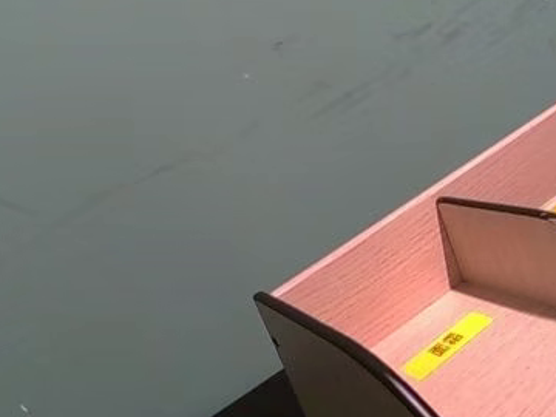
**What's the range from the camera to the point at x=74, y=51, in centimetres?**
Estimated at 36.1 centimetres.

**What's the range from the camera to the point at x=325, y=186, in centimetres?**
Estimated at 45.8 centimetres.

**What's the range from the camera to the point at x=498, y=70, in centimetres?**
Estimated at 50.2 centimetres.

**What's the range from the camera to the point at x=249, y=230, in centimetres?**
Estimated at 44.1 centimetres.

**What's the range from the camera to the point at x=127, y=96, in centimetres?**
Estimated at 38.1 centimetres.

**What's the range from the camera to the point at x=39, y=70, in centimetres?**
Estimated at 35.5 centimetres.

